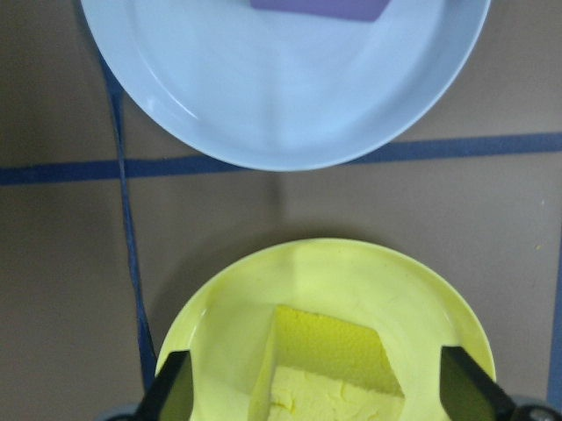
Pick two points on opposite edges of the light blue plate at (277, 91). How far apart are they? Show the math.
True size ≈ 16.0 cm
Edge pixels: (123, 85), (449, 85)
Apparent size = 449 - 123 = 326 px
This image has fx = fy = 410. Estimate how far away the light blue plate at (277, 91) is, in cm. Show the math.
Depth = focal length * true size / apparent size = 410 * 16.0 / 326 = 20.1 cm
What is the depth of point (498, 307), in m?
0.241
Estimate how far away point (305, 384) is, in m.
0.182
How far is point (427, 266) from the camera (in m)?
0.236
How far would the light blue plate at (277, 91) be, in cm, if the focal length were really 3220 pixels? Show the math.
Depth = focal length * true size / apparent size = 3220 * 16.0 / 326 = 158.0 cm
